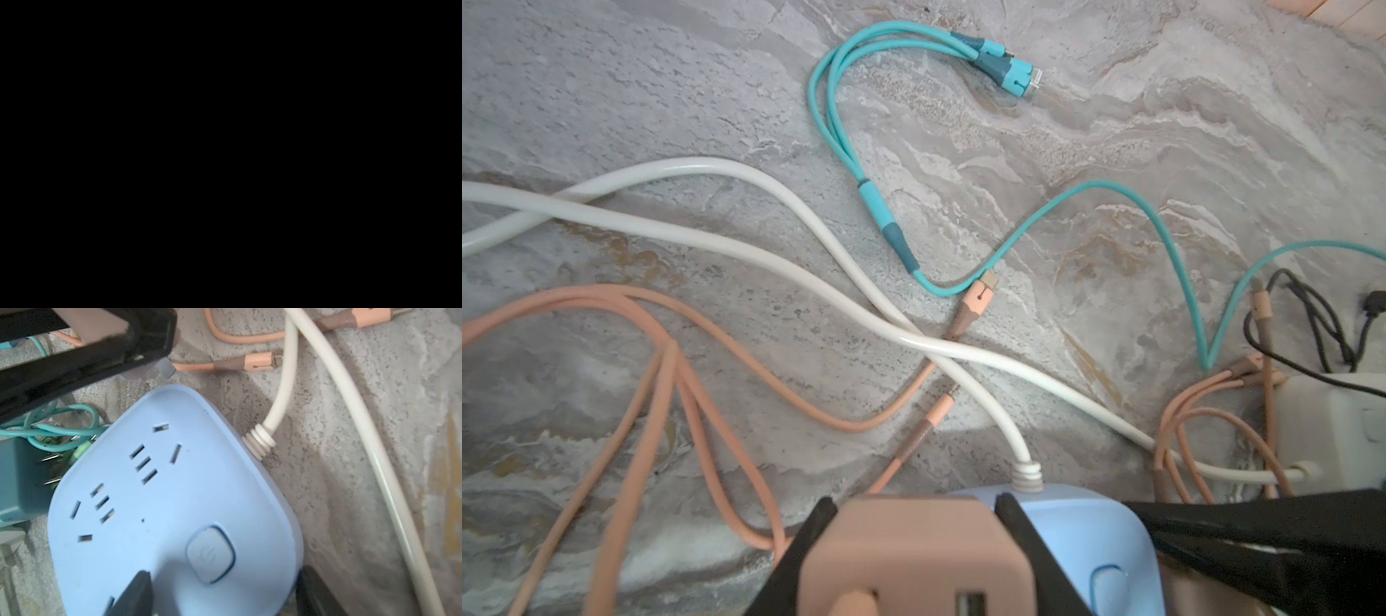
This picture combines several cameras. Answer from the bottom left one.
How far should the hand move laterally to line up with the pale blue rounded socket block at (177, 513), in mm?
Left by 14 millimetres.
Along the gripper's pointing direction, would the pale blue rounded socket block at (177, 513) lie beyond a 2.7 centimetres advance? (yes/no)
No.
